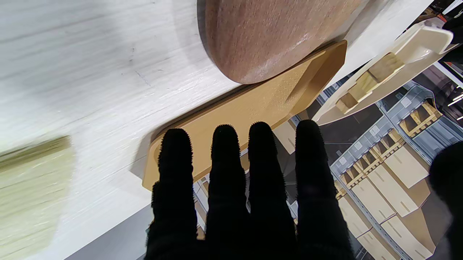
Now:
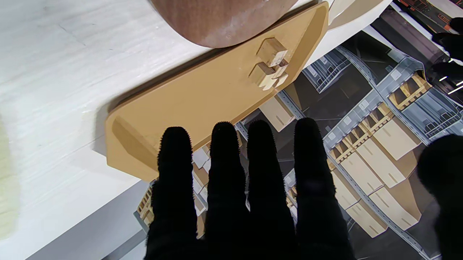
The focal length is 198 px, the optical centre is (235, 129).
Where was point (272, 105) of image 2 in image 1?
[286, 129]
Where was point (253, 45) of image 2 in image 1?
[278, 80]
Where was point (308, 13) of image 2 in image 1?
[328, 51]
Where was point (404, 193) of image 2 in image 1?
[417, 223]
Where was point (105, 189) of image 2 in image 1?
[128, 207]
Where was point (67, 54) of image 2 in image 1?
[135, 93]
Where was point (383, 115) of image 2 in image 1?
[394, 142]
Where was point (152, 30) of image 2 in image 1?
[202, 72]
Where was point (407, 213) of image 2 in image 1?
[421, 245]
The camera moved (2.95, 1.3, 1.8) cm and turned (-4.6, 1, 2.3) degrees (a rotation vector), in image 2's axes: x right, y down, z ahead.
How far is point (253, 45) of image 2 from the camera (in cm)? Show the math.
Match in image 1: (278, 80)
Lens distortion: small
Corrected for the turn = (278, 80) rotated by (4.6, -1, -2.3) degrees = (273, 61)
Shift in x = 273 - 253 = 20 px
Pixels from centre = 273 - 235 = 38 px
Depth = (focal length * move right - pixels from centre * move ahead) / shift = (198 * 2.95 - 38 * 1.8) / 20 = (584.1 - 68.4) / 20 = 515.7 / 20 = 25.8 cm
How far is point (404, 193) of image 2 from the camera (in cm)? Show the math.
Match in image 1: (417, 223)
Lens distortion: small
Corrected for the turn = (417, 223) rotated by (4.6, -1, -2.3) degrees = (408, 196)
Shift in x = 408 - 404 = 4 px, too small to triangulate
Depth ≈ 49.3 cm
